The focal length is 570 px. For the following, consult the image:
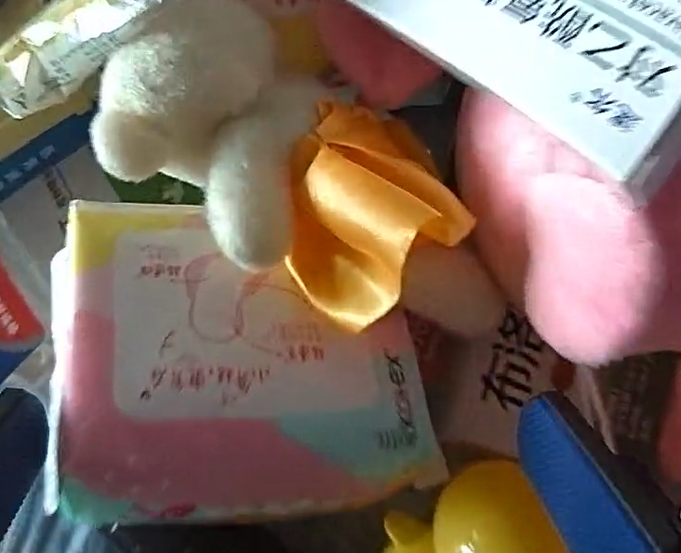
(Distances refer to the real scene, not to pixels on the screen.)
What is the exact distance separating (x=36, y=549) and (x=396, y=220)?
163 mm

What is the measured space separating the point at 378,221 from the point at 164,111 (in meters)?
0.05

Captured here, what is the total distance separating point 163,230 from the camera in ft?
0.41

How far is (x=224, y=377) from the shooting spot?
108 mm

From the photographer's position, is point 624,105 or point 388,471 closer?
point 624,105

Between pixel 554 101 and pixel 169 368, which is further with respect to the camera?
pixel 169 368

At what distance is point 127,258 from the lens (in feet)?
0.38

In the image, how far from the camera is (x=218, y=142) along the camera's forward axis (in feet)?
0.39

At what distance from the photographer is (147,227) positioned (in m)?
0.12

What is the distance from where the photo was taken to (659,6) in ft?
0.25

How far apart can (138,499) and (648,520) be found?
8.9cm

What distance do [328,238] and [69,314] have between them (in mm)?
55

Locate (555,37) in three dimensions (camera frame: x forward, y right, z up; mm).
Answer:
(86, 37, 39)

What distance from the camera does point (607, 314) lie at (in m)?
0.09

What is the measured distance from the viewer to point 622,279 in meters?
0.09

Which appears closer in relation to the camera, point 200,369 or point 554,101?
point 554,101

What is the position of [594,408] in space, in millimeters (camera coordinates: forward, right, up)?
(141, 68, -36)

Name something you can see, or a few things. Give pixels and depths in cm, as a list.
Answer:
- pink tissue pack (231, 372): 11.0 cm
